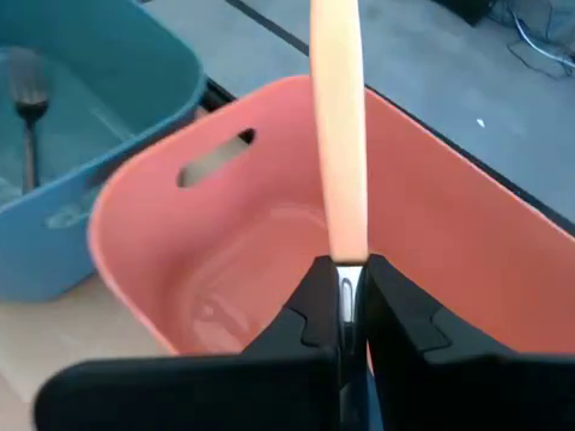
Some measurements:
**How much distance separates the camera from point 549,135 (mm)? A rough figure will do.**
1764 mm

**Which is at a greater distance from the camera, point 552,164 or point 164,73?**
Point 552,164

**How do point 205,274 and point 500,98 compare, which is closer to the camera?**
Point 205,274

**Checking: how far is point 397,133 from my camera right now (mm)? A rough figure will do.**
239 mm

**From this vantage point, how far off is point 441,287 (mm)? A rough figure will do.**
272 mm

**Point 500,98 is how far from point 552,164 (mm)? A rough figure will do.**
421 mm

